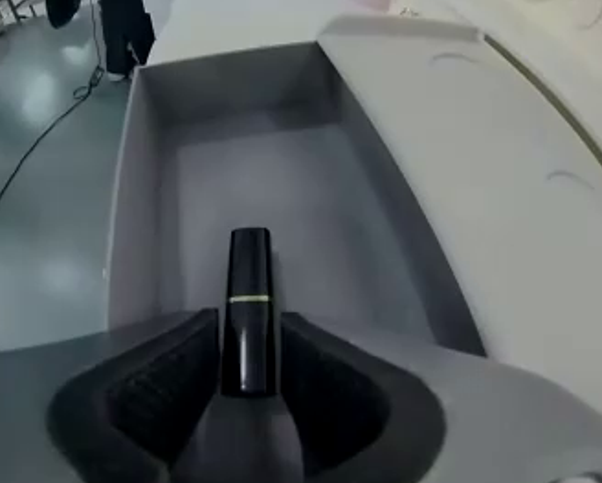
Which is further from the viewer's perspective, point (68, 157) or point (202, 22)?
point (68, 157)

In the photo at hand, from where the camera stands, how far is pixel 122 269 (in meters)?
0.10

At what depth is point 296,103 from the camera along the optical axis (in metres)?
0.19

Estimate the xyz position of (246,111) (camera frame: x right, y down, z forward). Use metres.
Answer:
(-0.037, -0.093, 0.180)

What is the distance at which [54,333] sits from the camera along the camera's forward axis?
2.517ft

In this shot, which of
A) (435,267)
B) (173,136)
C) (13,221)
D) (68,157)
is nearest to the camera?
(435,267)

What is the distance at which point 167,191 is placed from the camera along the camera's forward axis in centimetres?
15.8

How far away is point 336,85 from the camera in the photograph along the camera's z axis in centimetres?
16.6

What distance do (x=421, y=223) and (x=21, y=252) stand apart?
1.40 metres

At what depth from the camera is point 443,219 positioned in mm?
102

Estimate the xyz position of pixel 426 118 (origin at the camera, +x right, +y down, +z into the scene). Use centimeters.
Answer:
(6.3, -5.7, 12.4)

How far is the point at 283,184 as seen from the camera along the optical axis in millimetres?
170

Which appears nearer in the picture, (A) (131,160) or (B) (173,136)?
(A) (131,160)

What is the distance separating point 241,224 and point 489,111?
0.510ft

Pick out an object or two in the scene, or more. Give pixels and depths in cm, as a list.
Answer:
- slim black makeup tube [246, 269]: 13.6 cm

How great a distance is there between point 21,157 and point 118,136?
1.972 ft

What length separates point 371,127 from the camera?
0.417ft

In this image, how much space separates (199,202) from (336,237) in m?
0.08
